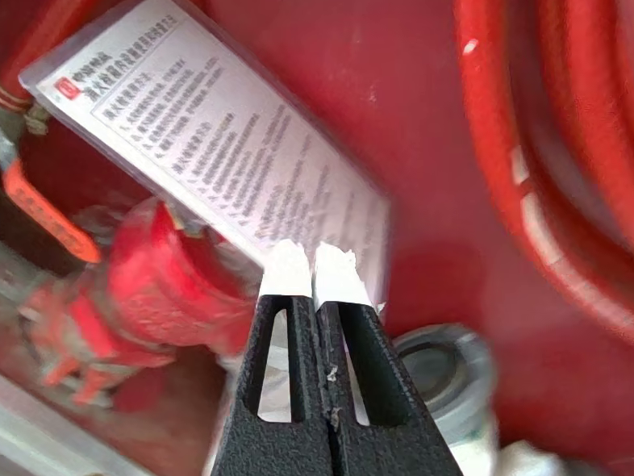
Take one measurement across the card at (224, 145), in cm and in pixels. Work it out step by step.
Actual size: about 18.7 cm
Endpoints: (85, 27), (384, 280)
Size in the image = sqrt((384 - 85)^2 + (280 - 27)^2) = 392 px
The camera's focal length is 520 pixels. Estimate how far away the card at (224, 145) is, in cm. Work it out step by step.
Distance from the camera = focal length * actual size / size in the image = 520 * 18.7 / 392 = 24.8 cm
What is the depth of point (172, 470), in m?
0.462
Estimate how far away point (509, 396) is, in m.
0.471
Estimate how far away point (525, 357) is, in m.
0.440
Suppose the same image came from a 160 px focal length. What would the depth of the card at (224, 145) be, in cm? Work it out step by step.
Distance from the camera = focal length * actual size / size in the image = 160 * 18.7 / 392 = 7.6 cm
